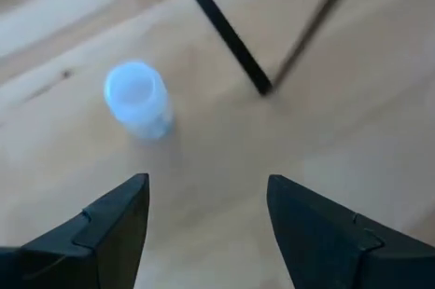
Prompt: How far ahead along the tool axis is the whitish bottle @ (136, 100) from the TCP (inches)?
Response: I'd say 2.8 in.

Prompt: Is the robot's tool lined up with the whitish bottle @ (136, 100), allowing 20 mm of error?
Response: nope

